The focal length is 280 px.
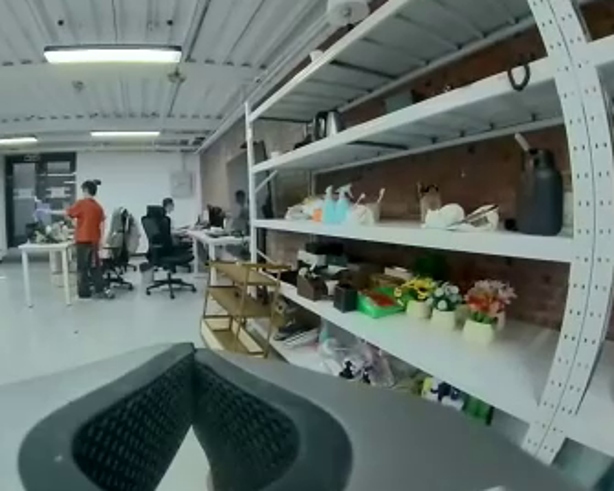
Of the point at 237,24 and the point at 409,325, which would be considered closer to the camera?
the point at 409,325

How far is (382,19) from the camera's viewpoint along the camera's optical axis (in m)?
0.92

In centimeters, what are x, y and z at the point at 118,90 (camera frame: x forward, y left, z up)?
(279.4, 241.0, 211.7)

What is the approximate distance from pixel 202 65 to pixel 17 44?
79.53 inches

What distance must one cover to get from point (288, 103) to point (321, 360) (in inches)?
66.34

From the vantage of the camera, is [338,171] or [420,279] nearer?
[420,279]

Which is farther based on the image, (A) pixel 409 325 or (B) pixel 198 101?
(B) pixel 198 101

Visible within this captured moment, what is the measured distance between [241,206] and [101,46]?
87.11 inches

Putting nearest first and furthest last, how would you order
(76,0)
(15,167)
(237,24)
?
(76,0) < (237,24) < (15,167)

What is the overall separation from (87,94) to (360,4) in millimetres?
3658

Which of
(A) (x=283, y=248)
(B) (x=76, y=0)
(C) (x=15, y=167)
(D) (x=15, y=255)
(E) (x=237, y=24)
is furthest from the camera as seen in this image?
(D) (x=15, y=255)

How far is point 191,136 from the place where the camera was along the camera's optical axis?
4.77 meters

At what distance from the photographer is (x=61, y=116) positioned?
3042 mm

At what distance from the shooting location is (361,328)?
1257mm

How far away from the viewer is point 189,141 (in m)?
4.92

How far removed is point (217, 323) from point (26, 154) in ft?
18.30

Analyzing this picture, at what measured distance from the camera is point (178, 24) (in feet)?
6.05

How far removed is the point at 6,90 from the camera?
178.0 centimetres

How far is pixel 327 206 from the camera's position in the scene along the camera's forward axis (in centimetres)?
152.4

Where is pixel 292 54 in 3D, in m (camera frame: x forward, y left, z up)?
(2.259, 0.025, 1.726)

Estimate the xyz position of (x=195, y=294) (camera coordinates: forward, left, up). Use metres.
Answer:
(3.366, 1.383, -0.654)

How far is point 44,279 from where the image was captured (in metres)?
3.07

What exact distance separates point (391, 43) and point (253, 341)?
2.00 metres
